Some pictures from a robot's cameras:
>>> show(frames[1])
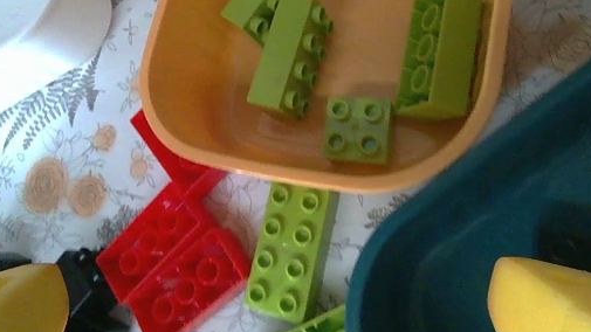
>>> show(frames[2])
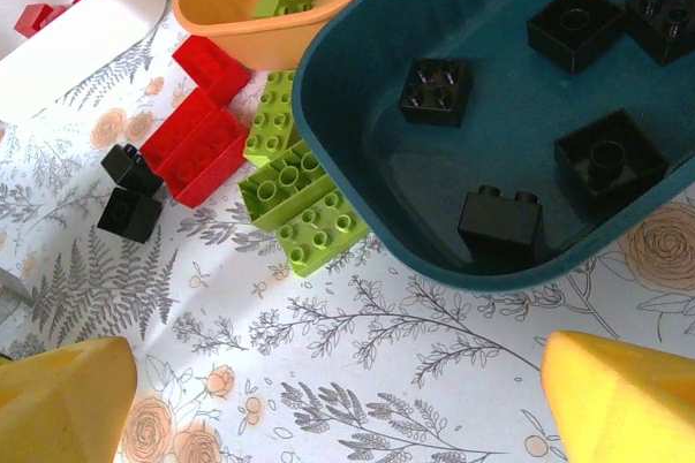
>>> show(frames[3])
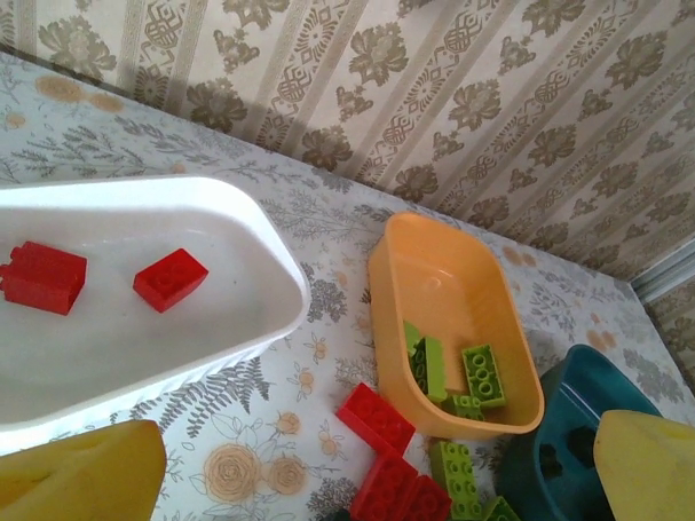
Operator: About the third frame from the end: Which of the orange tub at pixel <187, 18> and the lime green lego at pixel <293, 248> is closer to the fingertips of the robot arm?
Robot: The lime green lego
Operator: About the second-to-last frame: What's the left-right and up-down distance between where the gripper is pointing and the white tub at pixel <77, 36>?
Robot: 8.6 in to the left, then 1.0 in up
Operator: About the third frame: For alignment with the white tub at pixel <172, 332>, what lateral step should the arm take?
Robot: 6.3 in to the left
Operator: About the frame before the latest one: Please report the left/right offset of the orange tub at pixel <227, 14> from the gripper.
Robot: 3.1 in to the left
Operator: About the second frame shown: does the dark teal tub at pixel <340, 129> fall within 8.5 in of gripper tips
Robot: Yes
